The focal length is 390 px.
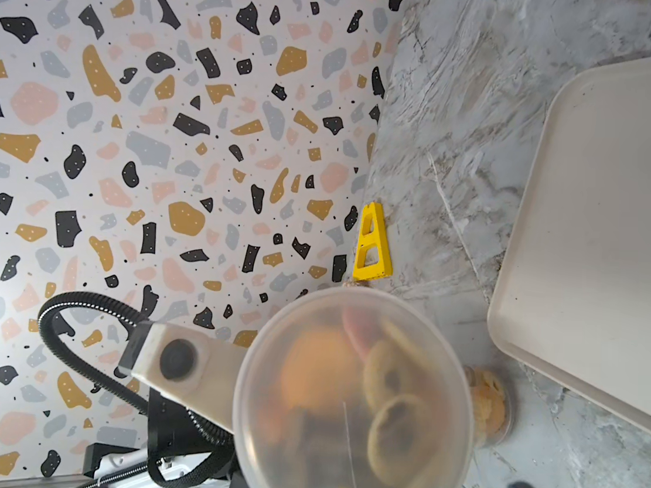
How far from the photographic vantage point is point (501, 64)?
0.51 m

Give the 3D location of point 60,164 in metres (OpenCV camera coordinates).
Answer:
(-0.417, -0.114, 0.613)

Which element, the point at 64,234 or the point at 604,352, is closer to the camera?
the point at 604,352

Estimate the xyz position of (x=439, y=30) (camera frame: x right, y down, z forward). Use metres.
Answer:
(0.168, -0.293, 0.624)

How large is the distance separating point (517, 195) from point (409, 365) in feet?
1.25

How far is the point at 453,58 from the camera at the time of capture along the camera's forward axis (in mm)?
585

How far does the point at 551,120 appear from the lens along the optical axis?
1.385ft

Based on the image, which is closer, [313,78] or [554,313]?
[554,313]

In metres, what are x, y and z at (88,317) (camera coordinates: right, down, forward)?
(-0.414, 0.120, 0.660)

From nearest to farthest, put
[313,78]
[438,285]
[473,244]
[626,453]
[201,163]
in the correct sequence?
[626,453] < [473,244] < [438,285] < [201,163] < [313,78]

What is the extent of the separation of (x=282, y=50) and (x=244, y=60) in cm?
7.0

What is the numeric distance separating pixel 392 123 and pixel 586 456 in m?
0.52

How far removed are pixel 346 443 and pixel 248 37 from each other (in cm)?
69.9

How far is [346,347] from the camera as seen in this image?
13.3 cm

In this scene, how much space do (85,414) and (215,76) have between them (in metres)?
0.61

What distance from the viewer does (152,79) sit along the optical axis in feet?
2.12

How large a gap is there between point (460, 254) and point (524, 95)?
0.18 metres

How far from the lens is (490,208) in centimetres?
48.5

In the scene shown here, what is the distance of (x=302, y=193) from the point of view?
2.566 ft

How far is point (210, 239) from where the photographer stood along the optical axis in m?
0.72

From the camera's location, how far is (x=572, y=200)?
1.295ft

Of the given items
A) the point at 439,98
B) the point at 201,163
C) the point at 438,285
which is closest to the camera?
the point at 438,285

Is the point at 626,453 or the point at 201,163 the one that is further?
the point at 201,163
